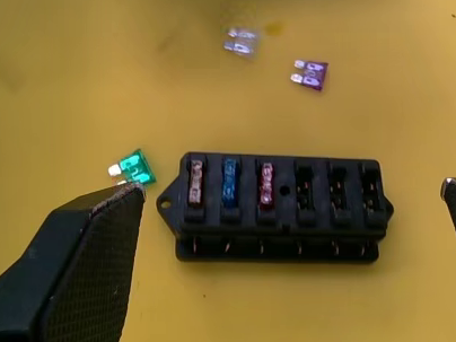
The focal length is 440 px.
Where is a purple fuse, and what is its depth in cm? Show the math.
Position in the image: (309, 75)
Endpoints: (298, 70), (326, 77)
Apparent size = √((326 − 298)² + (77 − 70)²) = 29 px
Real size ≈ 1.6 cm
Depth = focal length × real size / apparent size = 440 × 1.6 / 29 = 24.3 cm
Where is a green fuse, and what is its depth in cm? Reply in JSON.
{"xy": [134, 169], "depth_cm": 21.0}
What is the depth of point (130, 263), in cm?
9.4
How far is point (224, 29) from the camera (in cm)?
25.3
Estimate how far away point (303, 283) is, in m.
0.197
